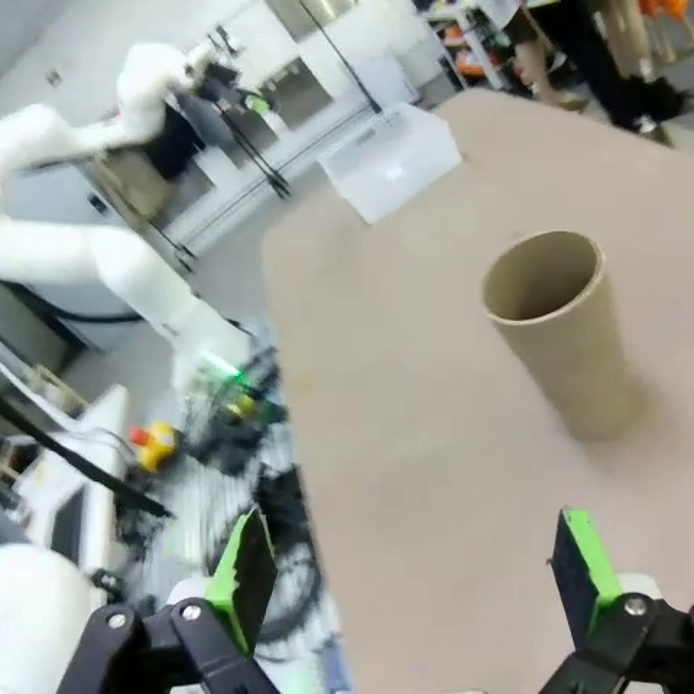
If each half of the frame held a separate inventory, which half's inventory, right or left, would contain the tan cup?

right

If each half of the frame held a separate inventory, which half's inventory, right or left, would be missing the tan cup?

left

